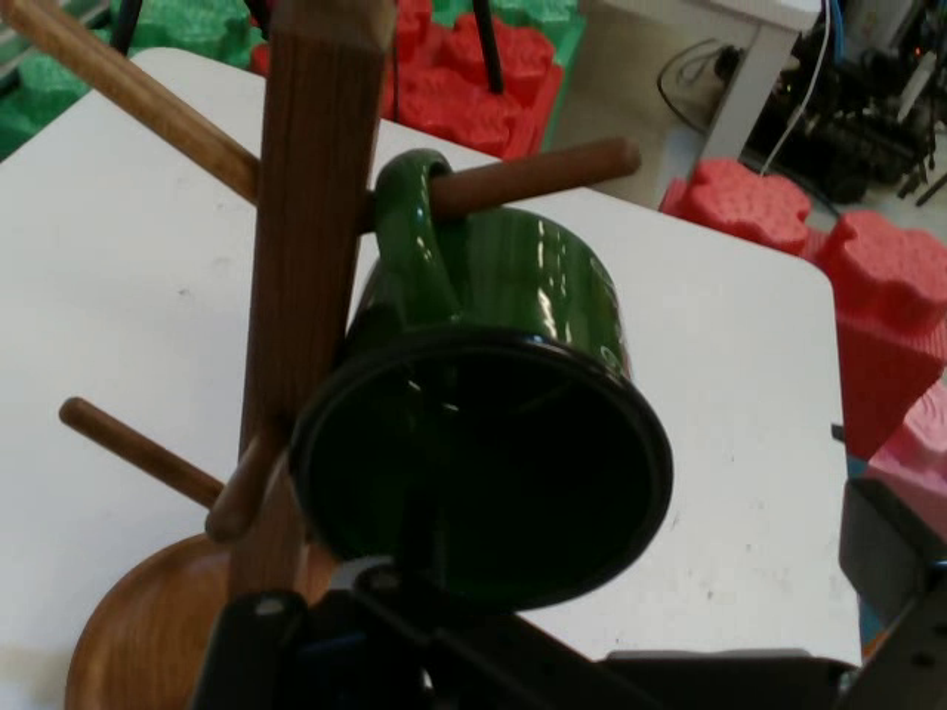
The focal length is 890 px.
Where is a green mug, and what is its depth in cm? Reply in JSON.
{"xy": [481, 444], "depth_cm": 25.8}
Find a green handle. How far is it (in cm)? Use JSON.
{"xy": [412, 259], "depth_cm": 19.3}
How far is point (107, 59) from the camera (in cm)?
19.0
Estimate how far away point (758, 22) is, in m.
1.173
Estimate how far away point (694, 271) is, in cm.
70.3
